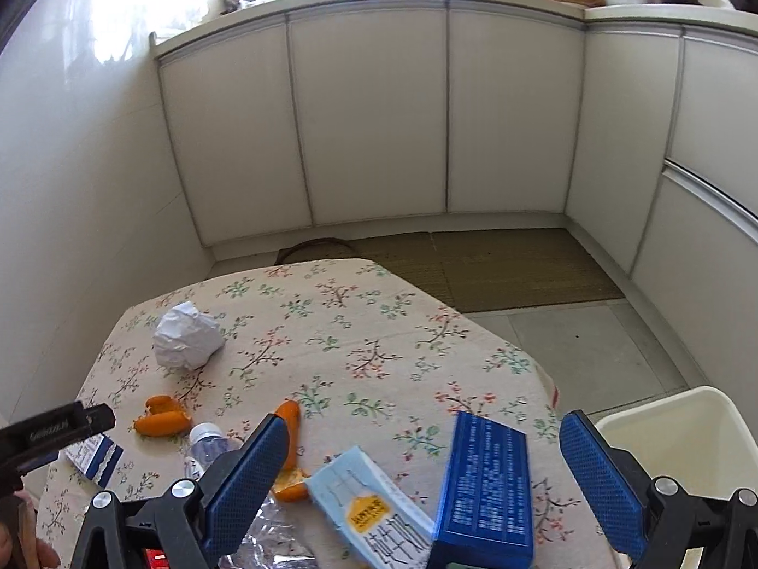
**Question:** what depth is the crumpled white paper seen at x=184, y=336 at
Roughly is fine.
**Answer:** Roughly 11 in.

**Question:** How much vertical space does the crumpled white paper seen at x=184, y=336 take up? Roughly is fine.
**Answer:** Its top is 3 in up.

